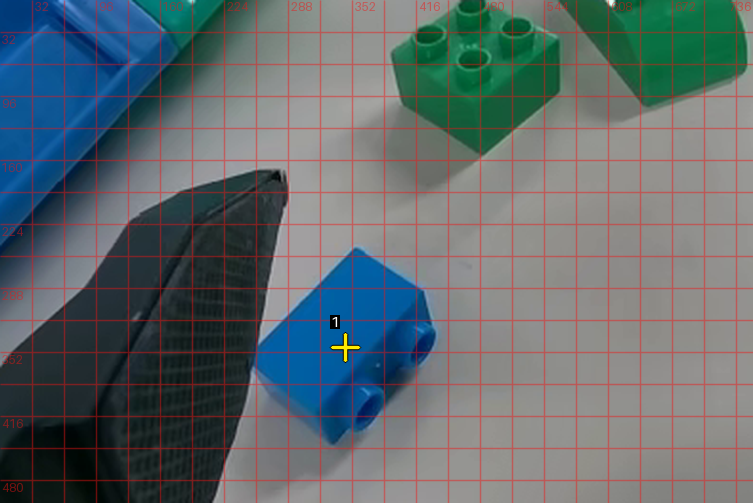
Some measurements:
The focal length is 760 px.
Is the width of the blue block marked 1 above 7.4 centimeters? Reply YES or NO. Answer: NO.
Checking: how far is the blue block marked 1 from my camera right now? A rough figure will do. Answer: 14 centimeters.
